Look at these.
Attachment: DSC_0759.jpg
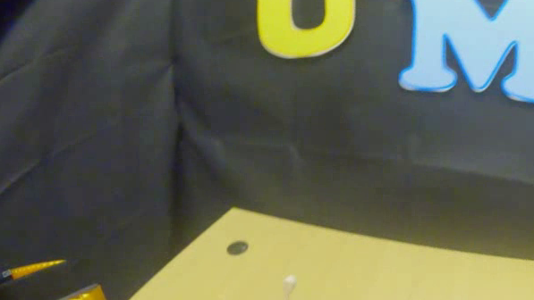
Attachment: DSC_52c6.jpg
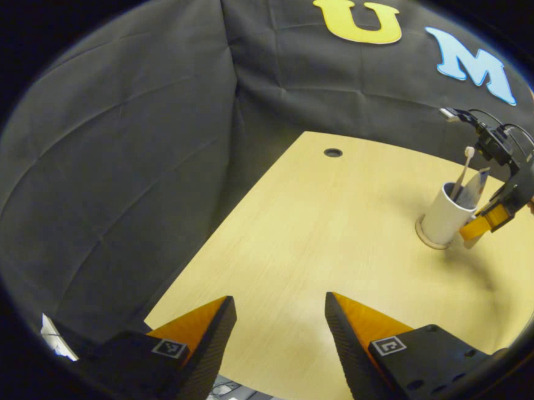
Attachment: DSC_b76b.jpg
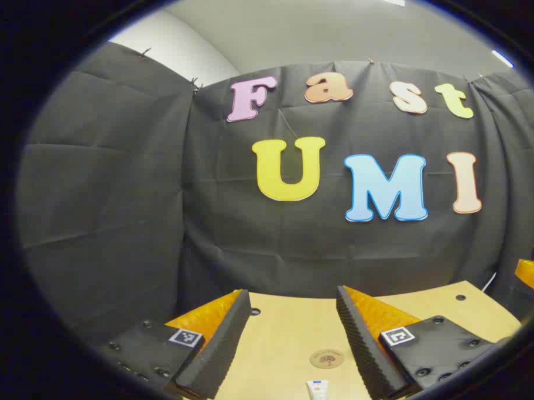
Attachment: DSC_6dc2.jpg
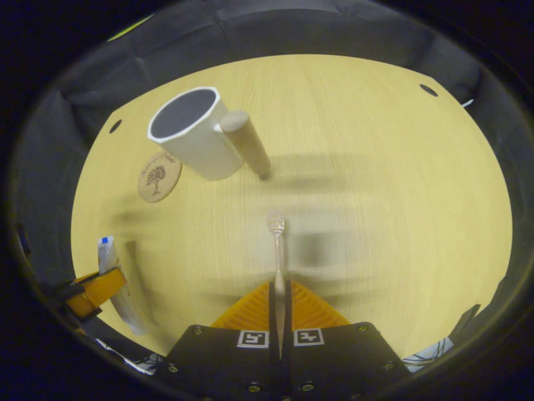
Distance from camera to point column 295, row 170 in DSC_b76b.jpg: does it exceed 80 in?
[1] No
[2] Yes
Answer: 1
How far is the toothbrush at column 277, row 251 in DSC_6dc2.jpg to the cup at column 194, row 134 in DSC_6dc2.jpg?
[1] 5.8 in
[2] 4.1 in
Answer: 1
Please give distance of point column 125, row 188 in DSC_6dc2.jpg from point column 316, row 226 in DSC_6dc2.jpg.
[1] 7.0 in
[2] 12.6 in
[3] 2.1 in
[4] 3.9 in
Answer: 2
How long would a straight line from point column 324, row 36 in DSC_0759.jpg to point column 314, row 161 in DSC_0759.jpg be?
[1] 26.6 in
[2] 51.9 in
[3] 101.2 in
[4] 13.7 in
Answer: 4
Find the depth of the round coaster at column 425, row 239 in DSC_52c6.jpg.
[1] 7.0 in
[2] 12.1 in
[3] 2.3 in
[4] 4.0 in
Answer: 2
